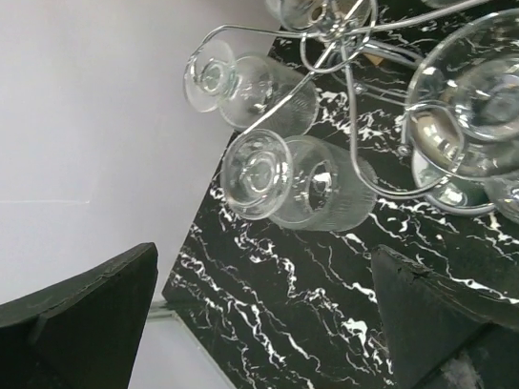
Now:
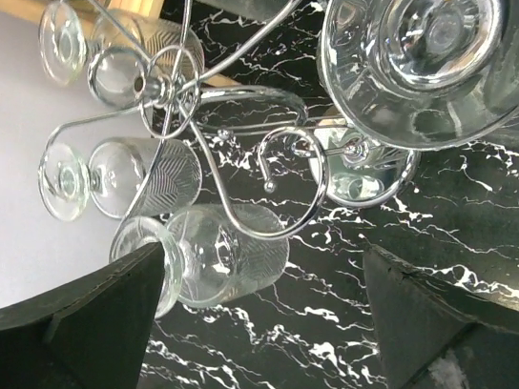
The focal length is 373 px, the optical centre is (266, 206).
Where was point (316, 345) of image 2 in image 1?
[351, 320]
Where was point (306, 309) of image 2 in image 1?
[354, 284]
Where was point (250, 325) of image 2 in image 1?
[293, 279]
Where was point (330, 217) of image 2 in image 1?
[414, 209]
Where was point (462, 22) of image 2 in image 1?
moved
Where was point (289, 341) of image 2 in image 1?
[325, 307]
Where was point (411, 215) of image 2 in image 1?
[500, 236]
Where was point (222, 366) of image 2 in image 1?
[251, 305]
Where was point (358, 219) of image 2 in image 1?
[442, 220]
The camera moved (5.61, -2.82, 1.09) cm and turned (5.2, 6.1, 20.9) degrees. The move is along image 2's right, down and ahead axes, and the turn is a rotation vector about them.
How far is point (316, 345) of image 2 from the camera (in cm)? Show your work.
In image 1: (351, 320)
Lens distortion: small
Corrected for the turn = (351, 320) rotated by (-5.2, -6.1, -20.9) degrees = (354, 323)
Disparity in x = 354 − 316 = 38 px
Pixels from centre = 354 − 266 = 88 px
Depth = (focal length × move right − pixels from centre × move ahead) / disparity = (373 × 5.61 − 88 × 1.09) / 38 = (2092.53 − 95.92) / 38 = 1996.61 / 38 = 52.5 cm
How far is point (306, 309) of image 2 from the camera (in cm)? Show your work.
In image 1: (354, 284)
Lens distortion: small
Corrected for the turn = (354, 284) rotated by (-5.2, -6.1, -20.9) degrees = (343, 287)
Disparity in x = 343 − 306 = 37 px
Pixels from centre = 343 − 266 = 77 px
Depth = (focal length × move right − pixels from centre × move ahead) / disparity = (373 × 5.61 − 77 × 1.09) / 37 = (2092.53 − 83.93) / 37 = 2008.6 / 37 = 54.3 cm
